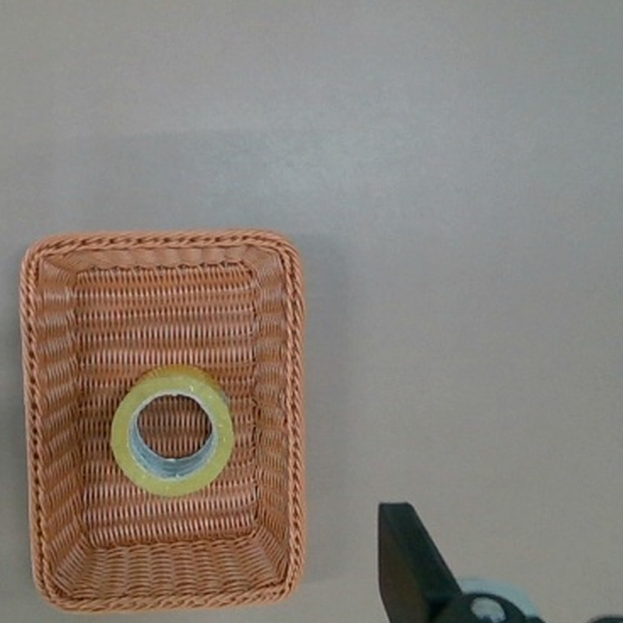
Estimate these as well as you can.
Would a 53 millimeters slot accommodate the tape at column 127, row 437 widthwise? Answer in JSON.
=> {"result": false}
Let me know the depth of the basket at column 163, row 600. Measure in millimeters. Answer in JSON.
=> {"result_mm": 587}
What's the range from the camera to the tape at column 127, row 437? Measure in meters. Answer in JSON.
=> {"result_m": 0.587}
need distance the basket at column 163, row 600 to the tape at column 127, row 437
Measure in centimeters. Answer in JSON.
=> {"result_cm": 15.0}
